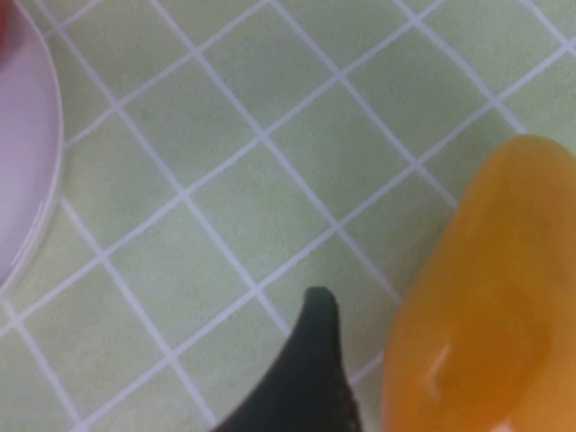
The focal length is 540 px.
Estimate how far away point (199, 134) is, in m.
0.21
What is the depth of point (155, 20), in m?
0.23
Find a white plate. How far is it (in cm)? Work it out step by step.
Pixel: (31, 103)
Edges: (31, 20), (31, 256)
Size in the image = 256 − 20 = 236 px
Actual size ≈ 9.6 cm
Depth = focal length × actual size ÷ size in the image = 540 × 9.6 ÷ 236 = 22.0 cm
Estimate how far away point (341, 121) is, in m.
0.21
